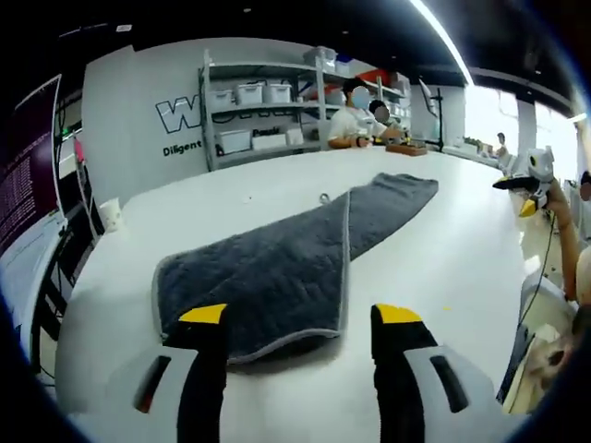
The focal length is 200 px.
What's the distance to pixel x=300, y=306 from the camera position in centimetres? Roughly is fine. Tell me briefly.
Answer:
Around 18 centimeters.
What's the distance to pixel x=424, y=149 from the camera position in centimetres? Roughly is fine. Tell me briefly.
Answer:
Around 122 centimeters.
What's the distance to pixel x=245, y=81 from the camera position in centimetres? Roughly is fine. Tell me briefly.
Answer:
Around 218 centimeters.
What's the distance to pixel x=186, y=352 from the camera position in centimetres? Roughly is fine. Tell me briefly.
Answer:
Around 6 centimeters.
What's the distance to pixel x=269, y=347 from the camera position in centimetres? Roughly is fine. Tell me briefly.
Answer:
Around 12 centimeters.
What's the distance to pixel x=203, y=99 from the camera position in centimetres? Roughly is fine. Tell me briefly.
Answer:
Around 193 centimeters.
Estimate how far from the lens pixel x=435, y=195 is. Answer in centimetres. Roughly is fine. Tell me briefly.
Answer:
45 centimeters or so.
